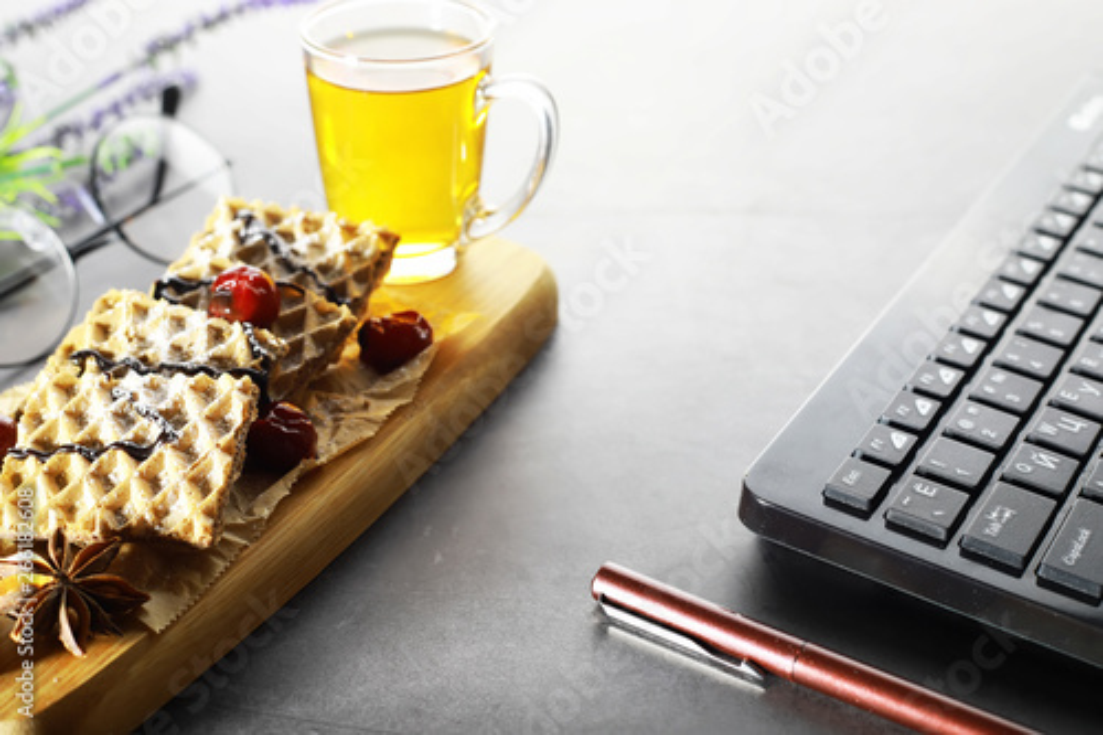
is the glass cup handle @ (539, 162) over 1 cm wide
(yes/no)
Yes

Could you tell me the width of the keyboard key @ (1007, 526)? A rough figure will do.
Approx. 2 cm

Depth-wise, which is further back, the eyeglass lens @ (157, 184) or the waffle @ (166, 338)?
The eyeglass lens

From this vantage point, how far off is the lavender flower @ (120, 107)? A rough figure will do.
Approx. 70 cm

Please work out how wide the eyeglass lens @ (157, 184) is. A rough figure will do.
Approx. 5 cm

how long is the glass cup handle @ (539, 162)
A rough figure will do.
Approx. 5 cm

